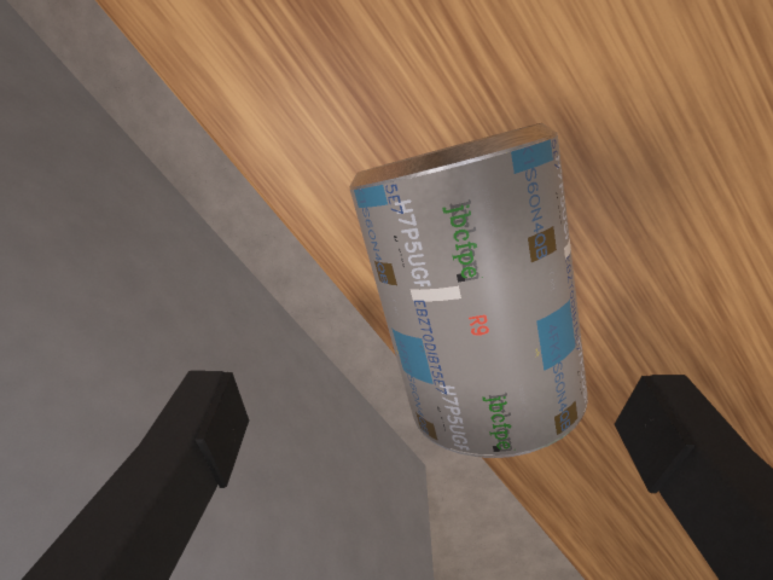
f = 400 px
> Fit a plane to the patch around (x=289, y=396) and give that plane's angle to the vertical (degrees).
about 0°
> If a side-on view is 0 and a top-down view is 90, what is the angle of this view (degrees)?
about 71°
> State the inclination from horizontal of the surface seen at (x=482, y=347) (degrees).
about 7°
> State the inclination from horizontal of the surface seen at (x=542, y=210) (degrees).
about 36°
